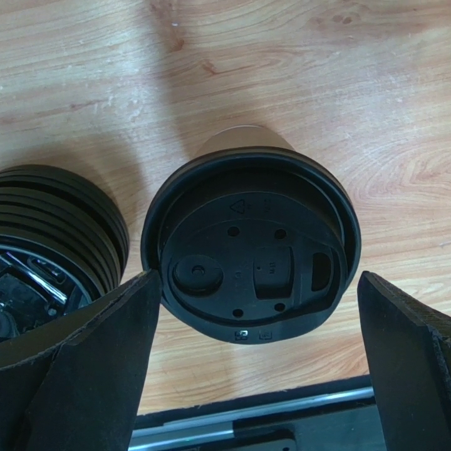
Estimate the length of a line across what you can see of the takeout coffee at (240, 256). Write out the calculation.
Physical size ≈ 7.7 cm
Edge pixels: (191, 326), (311, 159)
Apparent size = √((311 − 191)² + (326 − 159)²) = 206 px
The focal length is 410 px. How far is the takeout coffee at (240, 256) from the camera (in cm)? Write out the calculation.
Depth = focal length × physical size ÷ apparent size = 410 × 7.7 ÷ 206 = 15.3 cm
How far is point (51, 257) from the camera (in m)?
0.17
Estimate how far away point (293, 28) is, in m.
0.21
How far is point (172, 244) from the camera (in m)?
0.14
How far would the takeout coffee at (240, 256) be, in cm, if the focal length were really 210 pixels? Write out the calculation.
Depth = focal length × physical size ÷ apparent size = 210 × 7.7 ÷ 206 = 7.8 cm
